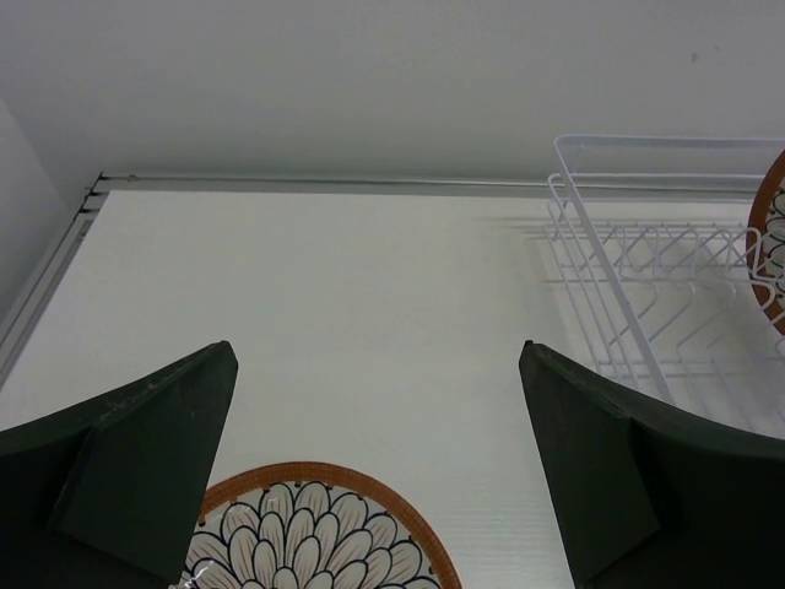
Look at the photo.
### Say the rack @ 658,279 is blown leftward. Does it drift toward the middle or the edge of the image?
The middle

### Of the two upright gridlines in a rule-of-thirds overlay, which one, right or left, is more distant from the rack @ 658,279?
Left

